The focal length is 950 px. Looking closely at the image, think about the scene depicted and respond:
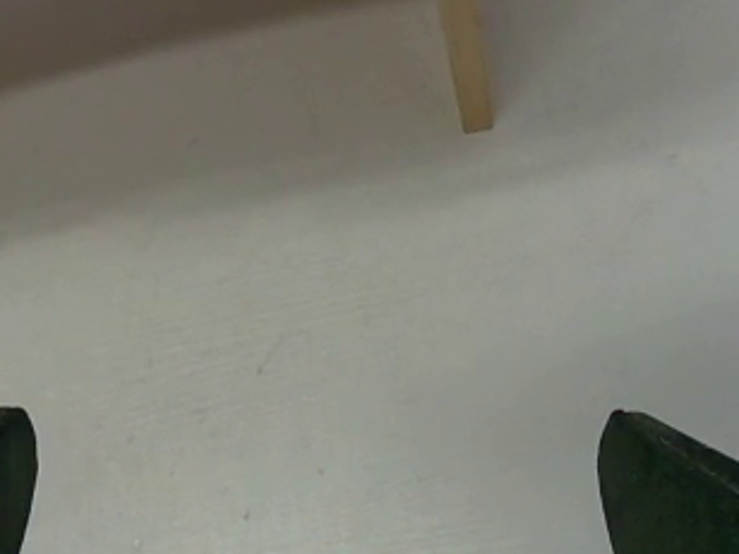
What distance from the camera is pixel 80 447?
1.480 feet

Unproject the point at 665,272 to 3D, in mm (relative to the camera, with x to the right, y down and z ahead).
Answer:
(132, -2, 432)

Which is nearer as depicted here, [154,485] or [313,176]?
[154,485]

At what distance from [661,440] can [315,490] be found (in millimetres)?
311

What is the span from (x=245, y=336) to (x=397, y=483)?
10.5 centimetres

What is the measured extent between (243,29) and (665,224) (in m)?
0.258

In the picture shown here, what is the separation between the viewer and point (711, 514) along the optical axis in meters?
0.106

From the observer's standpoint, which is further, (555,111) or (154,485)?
(555,111)

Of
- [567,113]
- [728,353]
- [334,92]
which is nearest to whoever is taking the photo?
[728,353]

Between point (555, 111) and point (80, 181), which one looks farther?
point (80, 181)

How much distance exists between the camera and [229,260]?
479mm

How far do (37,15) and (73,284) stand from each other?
0.195m

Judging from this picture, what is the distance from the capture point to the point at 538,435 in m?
0.412

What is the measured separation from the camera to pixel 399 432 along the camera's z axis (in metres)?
0.424

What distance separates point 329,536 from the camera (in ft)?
1.347

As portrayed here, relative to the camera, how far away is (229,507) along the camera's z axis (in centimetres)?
42.5

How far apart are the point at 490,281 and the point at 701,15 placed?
17.7 cm

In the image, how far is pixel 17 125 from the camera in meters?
0.546

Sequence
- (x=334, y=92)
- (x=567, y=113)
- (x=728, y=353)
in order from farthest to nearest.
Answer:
1. (x=334, y=92)
2. (x=567, y=113)
3. (x=728, y=353)

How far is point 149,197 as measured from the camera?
0.505m

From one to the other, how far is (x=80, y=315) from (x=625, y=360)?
27.0cm

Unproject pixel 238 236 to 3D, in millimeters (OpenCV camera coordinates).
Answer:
(-67, -21, 484)

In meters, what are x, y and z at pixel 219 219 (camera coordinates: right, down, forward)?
(-0.078, -0.030, 0.490)
